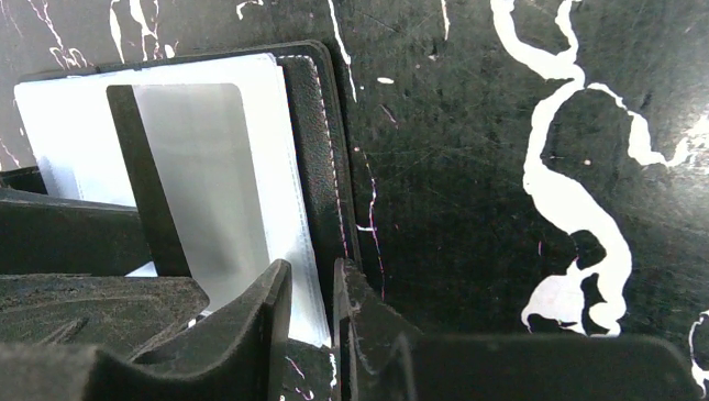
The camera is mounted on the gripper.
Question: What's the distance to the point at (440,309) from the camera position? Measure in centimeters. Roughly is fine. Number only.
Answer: 14

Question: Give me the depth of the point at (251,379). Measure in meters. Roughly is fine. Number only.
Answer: 0.09

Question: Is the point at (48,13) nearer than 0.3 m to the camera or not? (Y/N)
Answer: Y.

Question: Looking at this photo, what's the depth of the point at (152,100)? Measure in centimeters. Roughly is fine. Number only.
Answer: 15

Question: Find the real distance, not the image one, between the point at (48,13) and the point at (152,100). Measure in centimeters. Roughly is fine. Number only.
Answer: 7

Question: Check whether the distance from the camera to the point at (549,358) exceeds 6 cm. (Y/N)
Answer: N.

